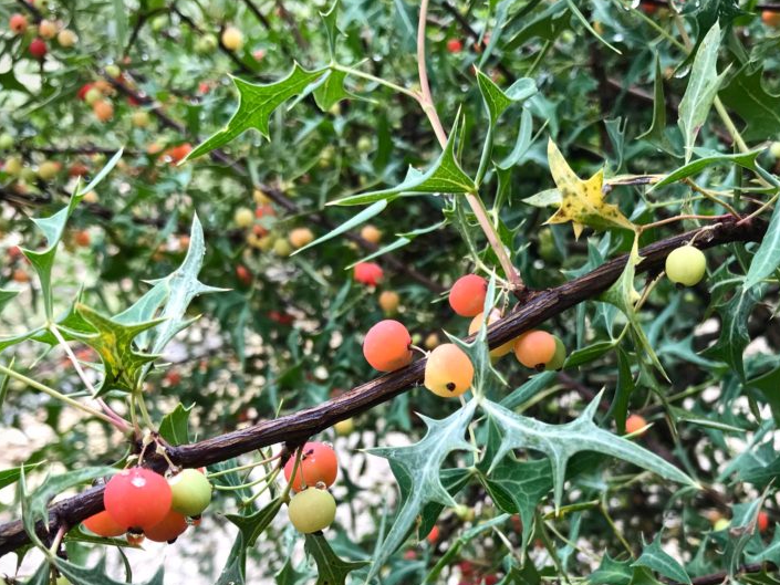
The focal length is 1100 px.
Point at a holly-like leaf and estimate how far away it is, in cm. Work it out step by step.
Position in the image: (571, 445)
Opposite edges: (486, 413), (694, 482)
Apparent size = sqrt((694 - 486)^2 + (482 - 413)^2) = 219 px
Real size ≈ 3.3 cm
Depth = focal length * real size / apparent size = 1100 * 3.3 / 219 = 16.6 cm
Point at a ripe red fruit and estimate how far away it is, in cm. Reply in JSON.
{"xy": [137, 499], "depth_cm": 15.9}
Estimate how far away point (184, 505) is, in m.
0.169
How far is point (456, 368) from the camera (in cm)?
17.6
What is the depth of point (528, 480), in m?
0.191
